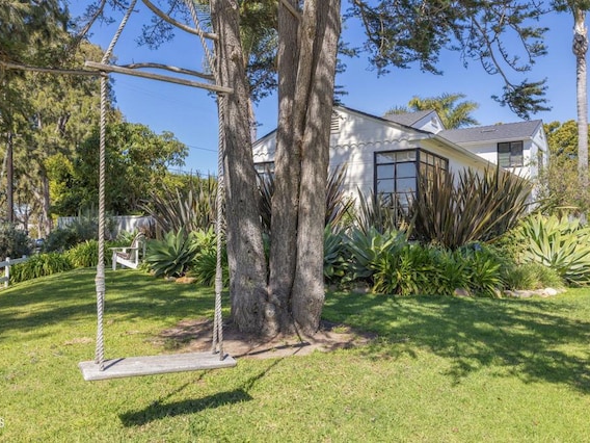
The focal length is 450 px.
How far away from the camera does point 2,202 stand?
41.9 m

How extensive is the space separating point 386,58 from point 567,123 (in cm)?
3822

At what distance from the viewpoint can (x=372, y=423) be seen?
3223mm

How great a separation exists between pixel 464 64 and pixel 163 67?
6067mm

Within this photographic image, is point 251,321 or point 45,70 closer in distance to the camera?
point 45,70

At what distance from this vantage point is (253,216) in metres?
5.26

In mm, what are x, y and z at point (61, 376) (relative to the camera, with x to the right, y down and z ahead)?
(-2043, 1361, 3965)

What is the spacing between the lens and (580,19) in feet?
55.2

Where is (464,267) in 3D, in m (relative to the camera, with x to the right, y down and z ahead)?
(3.24, 0.88, 8.69)

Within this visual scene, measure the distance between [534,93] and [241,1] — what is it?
211 inches

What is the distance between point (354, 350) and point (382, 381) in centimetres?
86

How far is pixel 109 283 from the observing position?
9.94 meters

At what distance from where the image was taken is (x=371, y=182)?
15886 mm

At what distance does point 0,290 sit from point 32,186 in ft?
91.9

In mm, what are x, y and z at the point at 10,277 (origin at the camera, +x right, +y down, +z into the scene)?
(-7669, 1501, 12206)

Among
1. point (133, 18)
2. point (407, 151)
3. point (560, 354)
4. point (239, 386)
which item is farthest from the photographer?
point (407, 151)

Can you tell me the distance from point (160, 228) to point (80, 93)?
69.0 ft

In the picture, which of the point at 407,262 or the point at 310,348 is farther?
the point at 407,262

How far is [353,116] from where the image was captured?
53.6 feet

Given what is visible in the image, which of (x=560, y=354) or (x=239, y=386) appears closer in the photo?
(x=239, y=386)

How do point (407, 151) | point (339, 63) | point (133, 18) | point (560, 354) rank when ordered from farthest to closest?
point (407, 151) > point (339, 63) > point (133, 18) > point (560, 354)

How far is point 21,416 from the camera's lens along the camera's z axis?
321 cm

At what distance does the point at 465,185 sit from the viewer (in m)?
11.0
